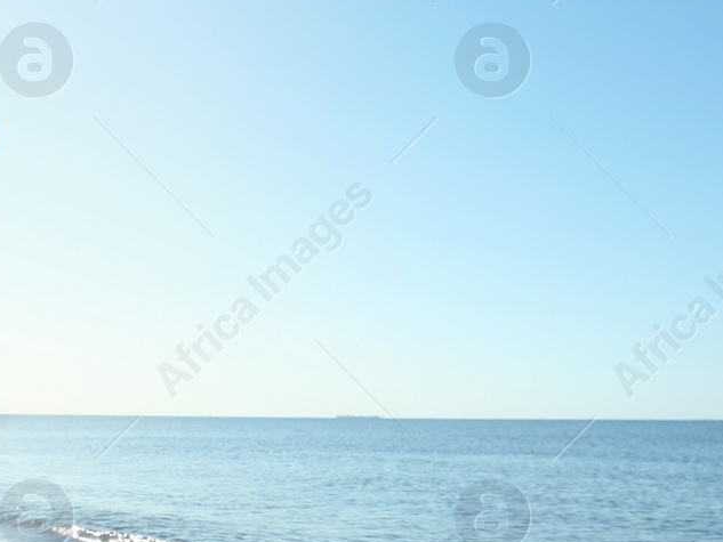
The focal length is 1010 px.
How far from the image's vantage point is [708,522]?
72.7 feet

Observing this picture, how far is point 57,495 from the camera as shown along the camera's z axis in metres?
22.3

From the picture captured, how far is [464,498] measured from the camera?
1087 inches

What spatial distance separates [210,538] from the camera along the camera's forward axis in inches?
594

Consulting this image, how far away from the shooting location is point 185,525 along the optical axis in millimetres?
16929

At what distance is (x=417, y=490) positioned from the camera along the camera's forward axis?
29239mm

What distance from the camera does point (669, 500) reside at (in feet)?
93.7

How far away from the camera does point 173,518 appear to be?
1818 cm
